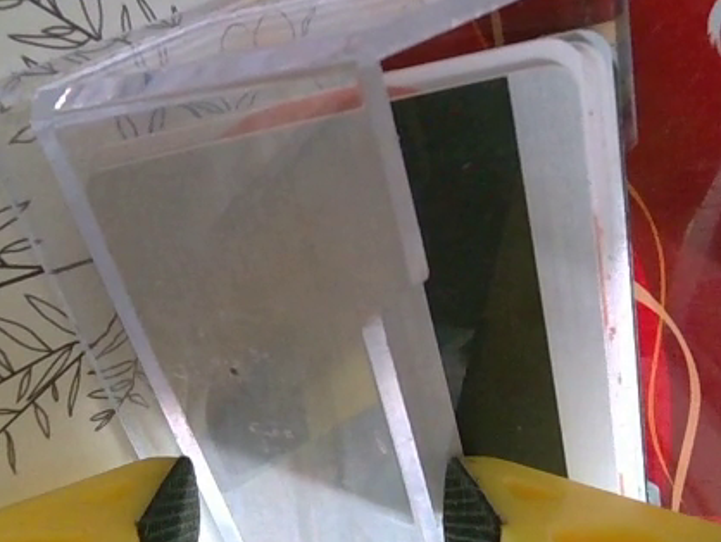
Would the test x > width / 2 evaluate to true for the white card at (585, 258)?
yes
Would the white card at (585, 258) survive a crop that discards the left half of the image?
yes
